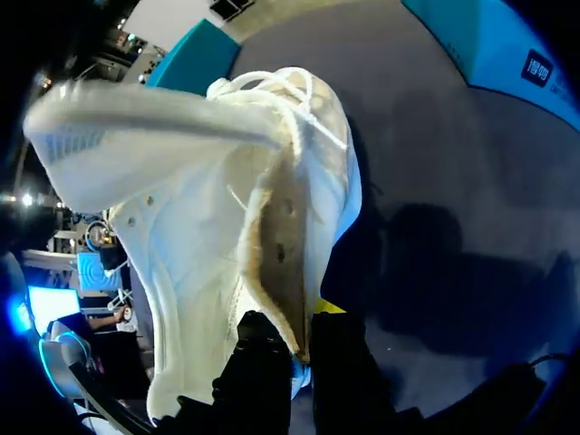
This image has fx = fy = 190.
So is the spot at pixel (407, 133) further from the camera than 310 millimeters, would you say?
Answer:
No.
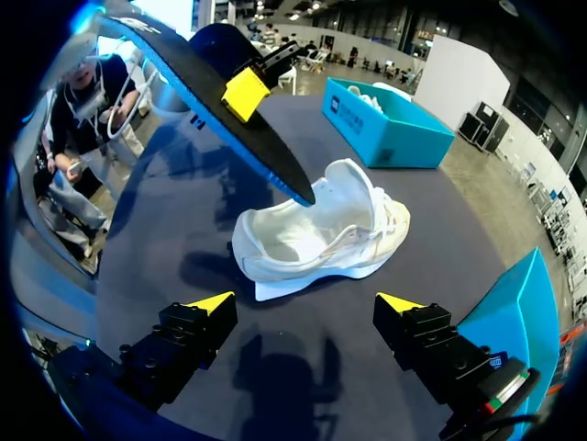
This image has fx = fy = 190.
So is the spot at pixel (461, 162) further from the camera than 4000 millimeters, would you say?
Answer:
No.
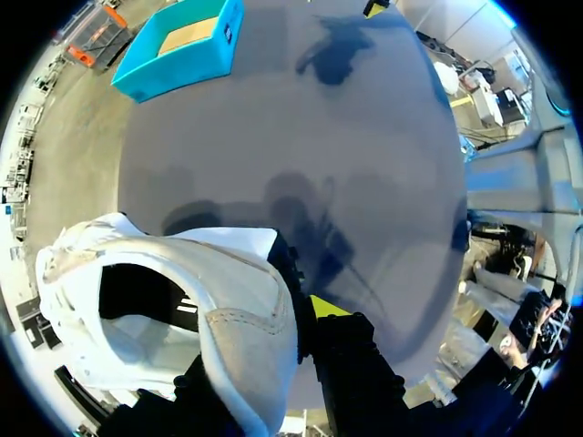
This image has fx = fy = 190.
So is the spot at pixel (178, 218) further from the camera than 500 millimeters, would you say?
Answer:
No.
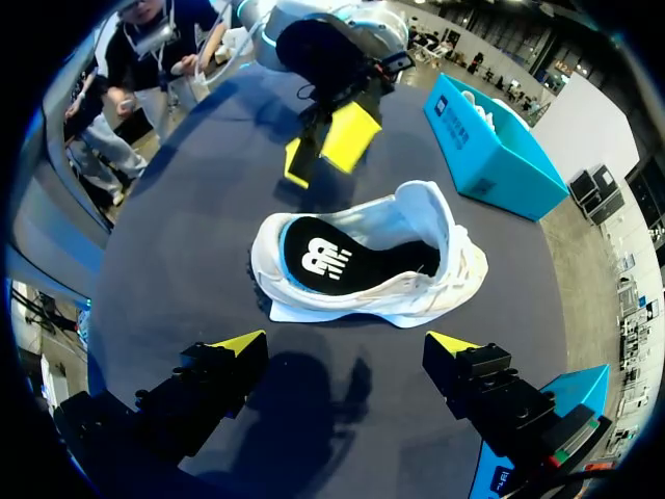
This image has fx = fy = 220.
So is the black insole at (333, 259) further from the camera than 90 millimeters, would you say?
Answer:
Yes.
